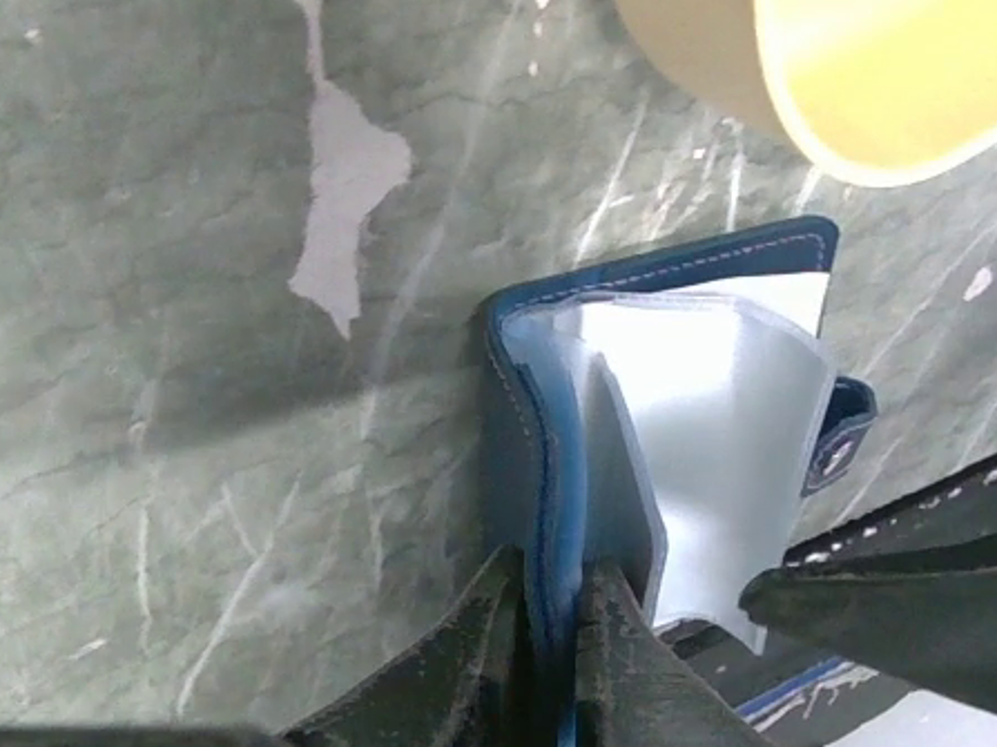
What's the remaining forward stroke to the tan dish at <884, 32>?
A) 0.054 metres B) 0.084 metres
B

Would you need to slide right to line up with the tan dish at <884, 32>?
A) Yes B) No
A

